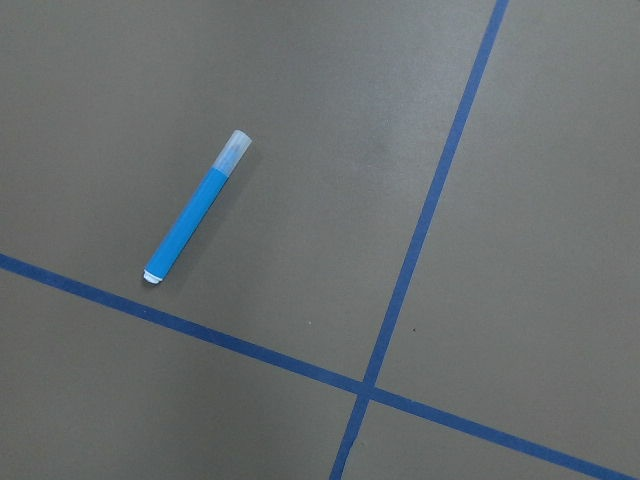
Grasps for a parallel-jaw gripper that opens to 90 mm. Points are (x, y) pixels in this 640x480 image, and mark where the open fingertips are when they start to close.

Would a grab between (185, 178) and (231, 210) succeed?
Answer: Yes

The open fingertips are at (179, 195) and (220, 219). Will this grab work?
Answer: Yes

